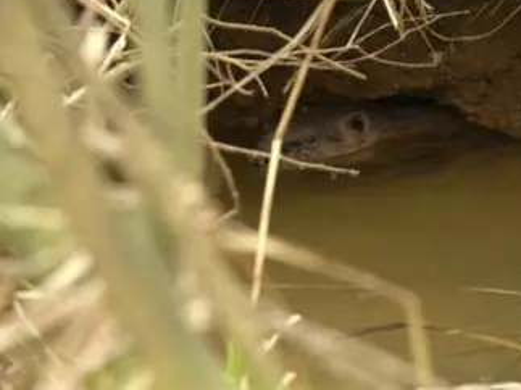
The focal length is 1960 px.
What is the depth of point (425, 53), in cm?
194.4
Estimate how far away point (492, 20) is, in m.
1.931
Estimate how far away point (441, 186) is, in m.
1.941
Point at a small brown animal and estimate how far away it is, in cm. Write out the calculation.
Pixel: (368, 131)
Edges: (257, 144), (476, 126)
Apparent size = √((476 - 257)² + (144 - 126)²) = 220 px
Physical size ≈ 23.0 cm
Distance = focal length · physical size / apparent size = 1960 · 23.0 / 220 = 204.9 cm
